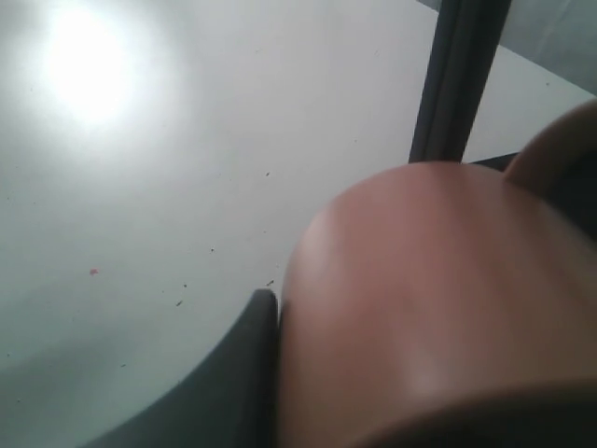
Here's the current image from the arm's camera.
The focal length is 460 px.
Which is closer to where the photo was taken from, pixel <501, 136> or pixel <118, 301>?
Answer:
Pixel <118, 301>.
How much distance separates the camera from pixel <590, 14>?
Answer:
About 0.605 meters.
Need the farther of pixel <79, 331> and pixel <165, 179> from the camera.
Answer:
Pixel <165, 179>.
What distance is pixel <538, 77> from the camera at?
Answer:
About 0.529 meters.
